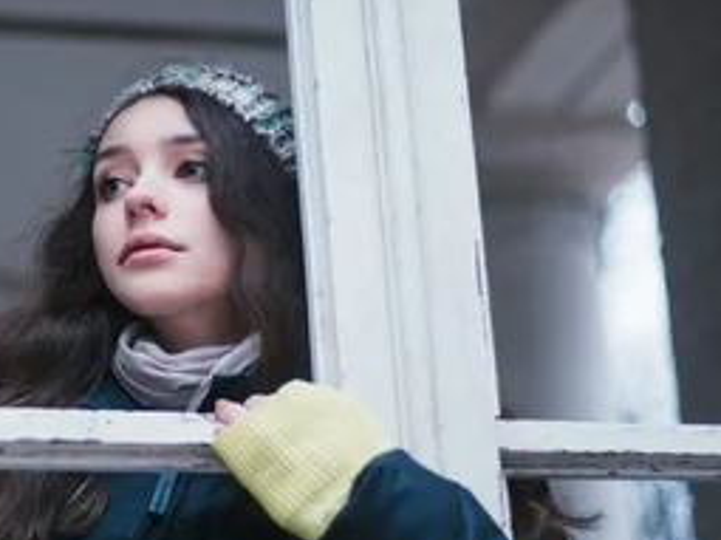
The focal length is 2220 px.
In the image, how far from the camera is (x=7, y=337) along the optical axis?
2.26 meters

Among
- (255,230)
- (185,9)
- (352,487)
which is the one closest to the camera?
(352,487)

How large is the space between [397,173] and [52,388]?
56 cm

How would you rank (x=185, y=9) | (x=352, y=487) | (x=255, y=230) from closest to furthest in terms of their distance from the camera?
(x=352, y=487)
(x=255, y=230)
(x=185, y=9)

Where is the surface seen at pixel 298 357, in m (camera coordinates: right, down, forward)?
(-0.06, 0.08, 2.12)

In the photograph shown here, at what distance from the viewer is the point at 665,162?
3831mm

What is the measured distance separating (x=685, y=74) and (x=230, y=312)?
1.74m

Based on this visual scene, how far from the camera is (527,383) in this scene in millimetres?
3830

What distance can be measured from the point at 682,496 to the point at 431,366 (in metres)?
2.09

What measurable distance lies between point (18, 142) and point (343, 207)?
2218 millimetres

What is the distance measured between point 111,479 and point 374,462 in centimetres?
48

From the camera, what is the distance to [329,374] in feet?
5.67

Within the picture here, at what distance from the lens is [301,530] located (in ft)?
5.32

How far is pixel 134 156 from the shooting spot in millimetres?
2202

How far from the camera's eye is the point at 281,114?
225 centimetres

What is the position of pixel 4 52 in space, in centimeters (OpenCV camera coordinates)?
(-61, -38, 380)

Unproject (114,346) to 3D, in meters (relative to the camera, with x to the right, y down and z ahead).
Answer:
(-0.25, 0.08, 2.26)

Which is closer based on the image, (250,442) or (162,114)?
(250,442)

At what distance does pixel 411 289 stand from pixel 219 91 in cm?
54

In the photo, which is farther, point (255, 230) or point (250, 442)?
point (255, 230)

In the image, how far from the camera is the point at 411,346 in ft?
5.70

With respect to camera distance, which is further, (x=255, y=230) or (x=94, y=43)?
(x=94, y=43)

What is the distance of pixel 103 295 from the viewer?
2318mm
